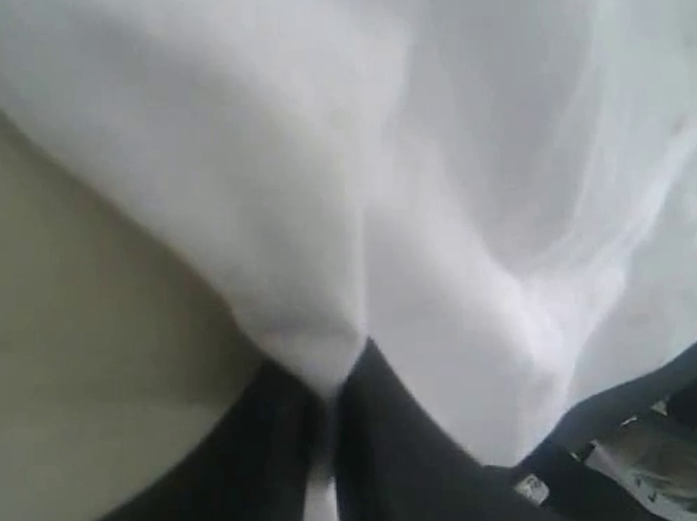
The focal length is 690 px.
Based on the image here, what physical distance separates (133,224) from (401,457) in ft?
0.15

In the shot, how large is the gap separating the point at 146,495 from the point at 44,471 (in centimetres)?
3.7

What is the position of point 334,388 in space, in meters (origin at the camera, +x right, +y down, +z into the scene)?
(-0.002, 0.019, 0.104)

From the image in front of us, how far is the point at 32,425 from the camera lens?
9.4cm

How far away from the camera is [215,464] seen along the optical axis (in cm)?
7.9

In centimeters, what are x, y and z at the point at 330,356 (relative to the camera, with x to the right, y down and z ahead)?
(-0.3, 1.6, 11.5)

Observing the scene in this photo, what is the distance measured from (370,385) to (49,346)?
0.05 metres

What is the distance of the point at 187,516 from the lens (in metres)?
0.07

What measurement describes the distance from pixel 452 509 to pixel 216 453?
0.093 ft

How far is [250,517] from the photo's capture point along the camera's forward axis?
6.7cm

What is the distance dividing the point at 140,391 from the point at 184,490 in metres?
0.04

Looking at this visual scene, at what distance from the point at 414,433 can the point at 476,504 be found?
0.76 inches

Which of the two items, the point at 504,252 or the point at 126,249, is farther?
the point at 504,252

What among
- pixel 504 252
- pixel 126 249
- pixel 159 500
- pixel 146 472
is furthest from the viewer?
pixel 504 252

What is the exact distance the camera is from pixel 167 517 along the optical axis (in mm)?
66

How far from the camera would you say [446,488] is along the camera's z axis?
0.249ft

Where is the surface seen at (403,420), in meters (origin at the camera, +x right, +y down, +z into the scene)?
(0.007, 0.022, 0.094)

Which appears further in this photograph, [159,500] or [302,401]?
[302,401]

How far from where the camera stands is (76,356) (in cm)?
9.5

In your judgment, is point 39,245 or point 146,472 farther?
point 146,472

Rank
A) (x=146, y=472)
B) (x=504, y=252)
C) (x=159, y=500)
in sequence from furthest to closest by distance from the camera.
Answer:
(x=504, y=252), (x=146, y=472), (x=159, y=500)

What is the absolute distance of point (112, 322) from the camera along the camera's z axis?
0.10m

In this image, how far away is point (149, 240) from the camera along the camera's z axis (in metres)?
0.09
